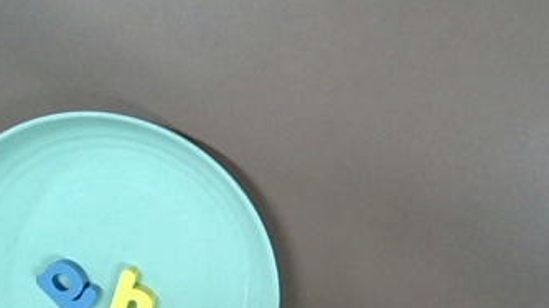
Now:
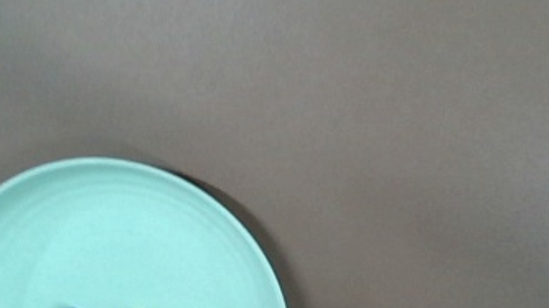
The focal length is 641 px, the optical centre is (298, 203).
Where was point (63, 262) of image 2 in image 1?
[58, 213]
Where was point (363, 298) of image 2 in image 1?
[350, 264]
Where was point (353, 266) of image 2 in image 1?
[343, 232]
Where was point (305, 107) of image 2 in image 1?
[306, 75]
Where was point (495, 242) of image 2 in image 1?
[480, 217]
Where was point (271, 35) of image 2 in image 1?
[276, 1]
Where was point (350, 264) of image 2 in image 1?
[339, 230]
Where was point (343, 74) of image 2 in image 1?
[345, 45]
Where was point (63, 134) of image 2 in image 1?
[63, 86]
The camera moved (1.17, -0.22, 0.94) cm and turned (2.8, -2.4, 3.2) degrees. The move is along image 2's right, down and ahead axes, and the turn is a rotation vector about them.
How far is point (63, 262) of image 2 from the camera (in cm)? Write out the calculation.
Same point in image 1: (58, 213)
Lens distortion: small
Corrected for the turn = (58, 213) rotated by (-2.8, 2.4, -3.2) degrees = (89, 256)
Parallax in x = 89 − 63 = 26 px
Pixels from centre = 89 − 298 = -209 px
Depth = (focal length × move right − pixels from centre × move ahead) ÷ parallax = (641 × 1.17 − (-209) × 0.94) ÷ 26 = (749.97 − (-196.46)) ÷ 26 = 946.43 ÷ 26 = 36.4 cm
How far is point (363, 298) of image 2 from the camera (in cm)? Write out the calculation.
Same point in image 1: (350, 264)
Lens distortion: small
Corrected for the turn = (350, 264) rotated by (-2.8, 2.4, -3.2) degrees = (382, 292)
Parallax in x = 382 − 363 = 19 px
Pixels from centre = 382 − 298 = 84 px
Depth = (focal length × move right − pixels from centre × move ahead) ÷ parallax = (641 × 1.17 − 84 × 0.94) ÷ 19 = (749.97 − 78.96) ÷ 19 = 671.01 ÷ 19 = 35.3 cm
